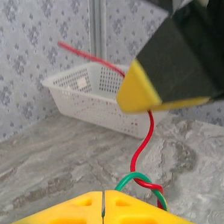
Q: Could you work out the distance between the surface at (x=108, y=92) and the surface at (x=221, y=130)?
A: About 0.375 meters, straight-line.
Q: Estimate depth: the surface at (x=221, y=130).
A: 0.619 meters or so.
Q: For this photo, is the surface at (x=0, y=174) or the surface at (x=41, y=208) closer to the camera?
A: The surface at (x=41, y=208), by the look of it.
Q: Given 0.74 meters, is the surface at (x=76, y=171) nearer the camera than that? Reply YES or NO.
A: YES.
